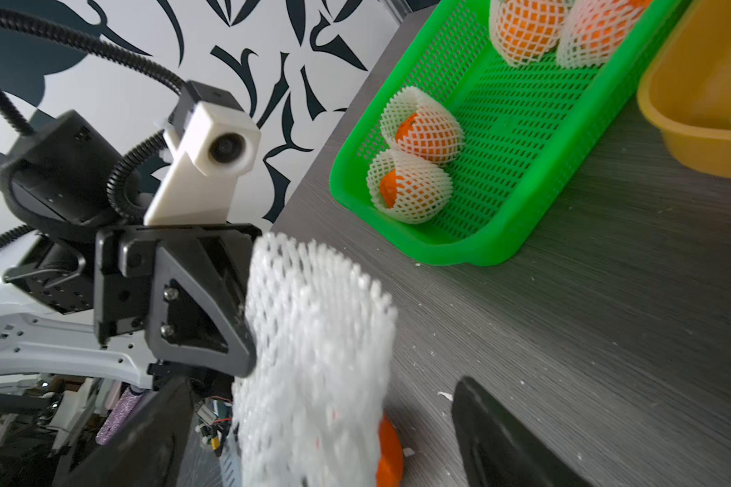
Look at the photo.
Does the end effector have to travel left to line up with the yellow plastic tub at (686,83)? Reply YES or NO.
NO
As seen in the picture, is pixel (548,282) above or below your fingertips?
Pixel (548,282) appears above the fingertips in the picture.
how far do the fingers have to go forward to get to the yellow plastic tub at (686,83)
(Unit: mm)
The yellow plastic tub at (686,83) is 186 mm ahead.
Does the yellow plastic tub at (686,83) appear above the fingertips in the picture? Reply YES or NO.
YES.
